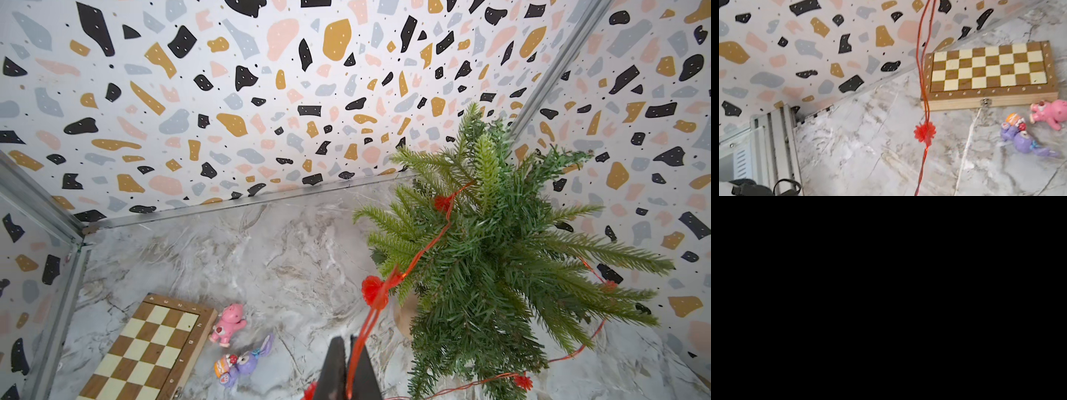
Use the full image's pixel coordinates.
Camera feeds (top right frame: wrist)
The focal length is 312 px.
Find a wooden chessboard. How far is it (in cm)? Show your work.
Location: (990, 71)
Edge pixels: (926, 84), (1054, 71)
Span in the image = √((1054 - 926)² + (84 - 71)²) = 129 px
Physical span ≈ 23.0 cm
Depth = focal length × physical span / span in the image = 312 × 23.0 / 129 = 55.6 cm
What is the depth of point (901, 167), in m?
0.540
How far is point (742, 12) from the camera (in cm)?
54.5
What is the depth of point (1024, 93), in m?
0.533
